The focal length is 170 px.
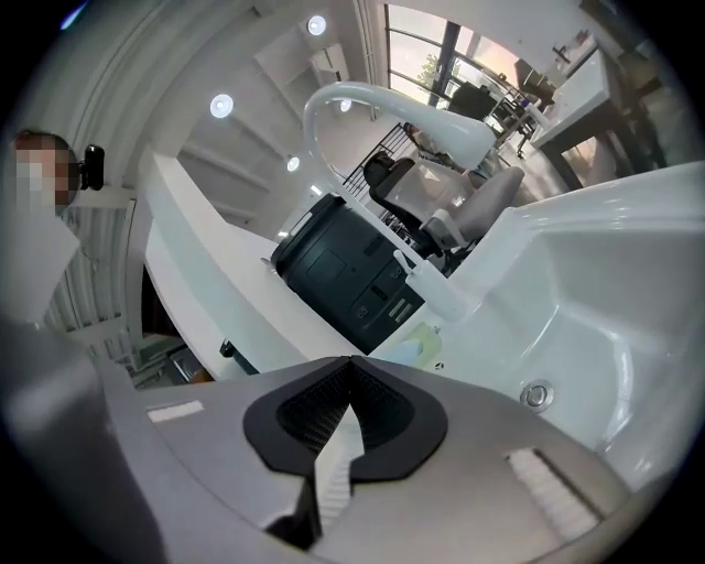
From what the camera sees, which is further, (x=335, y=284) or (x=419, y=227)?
(x=419, y=227)

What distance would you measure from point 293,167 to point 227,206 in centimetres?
275.8

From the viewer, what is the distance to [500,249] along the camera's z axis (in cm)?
25.2

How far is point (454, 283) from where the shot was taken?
31.9cm

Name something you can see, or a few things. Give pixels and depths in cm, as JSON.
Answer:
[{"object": "soap dish", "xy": [414, 350], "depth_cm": 30.3}]

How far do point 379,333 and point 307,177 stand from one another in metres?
6.404

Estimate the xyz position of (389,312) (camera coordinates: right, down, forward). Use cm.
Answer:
(15.9, 15.8, 72.2)

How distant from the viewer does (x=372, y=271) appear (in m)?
0.736

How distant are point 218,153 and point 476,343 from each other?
6386 mm

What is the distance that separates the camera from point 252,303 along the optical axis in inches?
18.47

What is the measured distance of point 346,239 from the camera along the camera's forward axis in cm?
75.0

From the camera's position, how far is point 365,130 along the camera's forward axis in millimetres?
5106

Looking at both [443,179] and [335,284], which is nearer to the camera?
[335,284]

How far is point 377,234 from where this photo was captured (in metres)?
0.757

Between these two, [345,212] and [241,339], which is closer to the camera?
[241,339]

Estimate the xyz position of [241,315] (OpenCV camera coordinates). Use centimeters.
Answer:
(-36.1, 12.6, 47.4)

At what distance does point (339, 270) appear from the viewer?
737 millimetres

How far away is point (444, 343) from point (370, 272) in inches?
19.72
